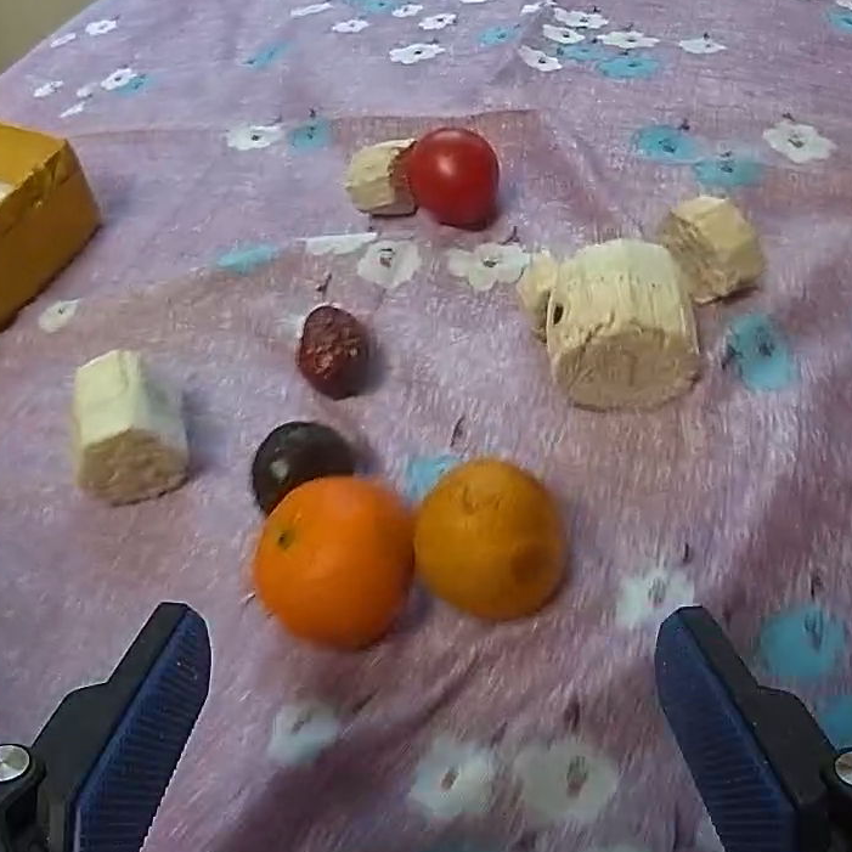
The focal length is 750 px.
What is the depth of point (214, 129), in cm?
31.2
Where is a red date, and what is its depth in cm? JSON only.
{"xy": [334, 351], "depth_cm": 18.9}
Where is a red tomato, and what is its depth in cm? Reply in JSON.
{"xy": [453, 175], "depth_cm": 21.6}
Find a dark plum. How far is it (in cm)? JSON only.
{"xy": [298, 464], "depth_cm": 16.5}
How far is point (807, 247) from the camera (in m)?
0.200
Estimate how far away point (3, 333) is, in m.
0.246
